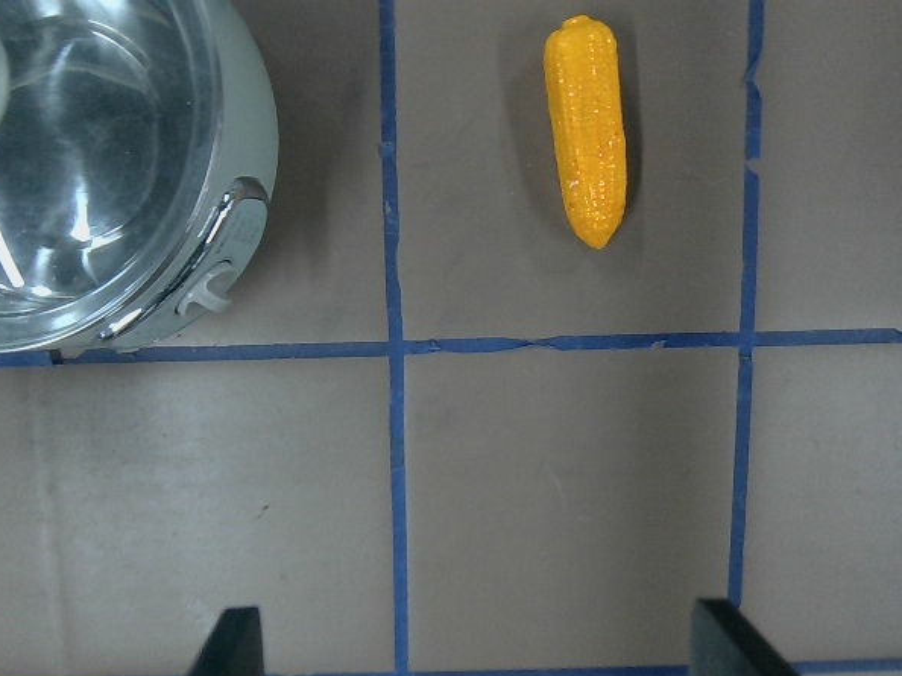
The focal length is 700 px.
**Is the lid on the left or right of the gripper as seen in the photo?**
Left.

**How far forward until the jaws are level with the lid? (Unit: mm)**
249 mm.

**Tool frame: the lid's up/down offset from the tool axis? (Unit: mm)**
180 mm up.

